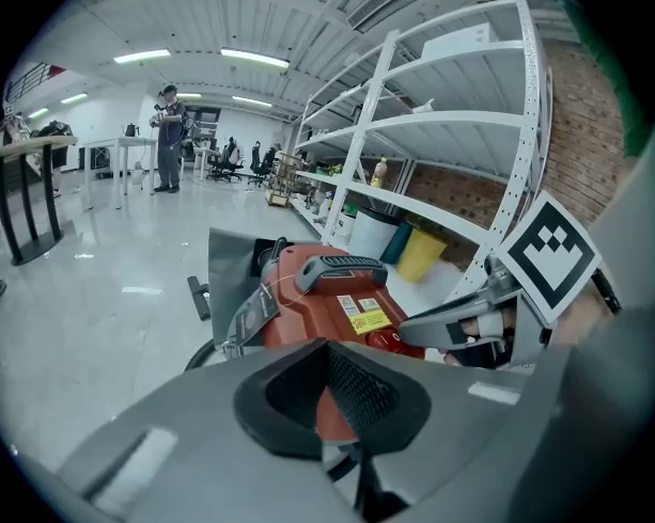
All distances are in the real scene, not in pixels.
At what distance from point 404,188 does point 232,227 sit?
1563mm

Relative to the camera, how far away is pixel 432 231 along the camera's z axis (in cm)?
114.3

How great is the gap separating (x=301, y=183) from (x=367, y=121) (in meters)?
1.94

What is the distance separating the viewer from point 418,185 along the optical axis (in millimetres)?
1218

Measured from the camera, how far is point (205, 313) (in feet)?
1.66

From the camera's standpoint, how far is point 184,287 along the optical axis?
0.59m

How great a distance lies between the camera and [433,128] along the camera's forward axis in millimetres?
574

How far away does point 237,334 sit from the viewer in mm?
190

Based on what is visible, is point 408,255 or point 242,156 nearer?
point 408,255

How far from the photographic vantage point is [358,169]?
1.07m

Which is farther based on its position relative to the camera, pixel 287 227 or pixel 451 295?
pixel 287 227

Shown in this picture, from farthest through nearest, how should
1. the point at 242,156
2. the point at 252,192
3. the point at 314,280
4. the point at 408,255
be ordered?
1. the point at 242,156
2. the point at 252,192
3. the point at 408,255
4. the point at 314,280

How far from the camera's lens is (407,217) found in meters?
1.34

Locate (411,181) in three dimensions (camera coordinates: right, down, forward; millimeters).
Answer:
(759, -716, 1269)

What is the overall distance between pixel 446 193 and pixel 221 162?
4.70 metres

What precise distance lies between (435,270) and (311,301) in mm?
1214

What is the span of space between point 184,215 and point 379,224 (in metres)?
1.76

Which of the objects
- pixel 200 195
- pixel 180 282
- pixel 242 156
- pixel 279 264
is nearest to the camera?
pixel 279 264

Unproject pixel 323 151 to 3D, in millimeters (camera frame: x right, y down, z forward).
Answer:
(-60, -1668, 2145)

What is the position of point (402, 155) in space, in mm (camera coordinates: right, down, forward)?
(653, -927, 1184)

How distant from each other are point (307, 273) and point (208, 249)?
24.1 centimetres

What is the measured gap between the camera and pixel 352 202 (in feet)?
6.38
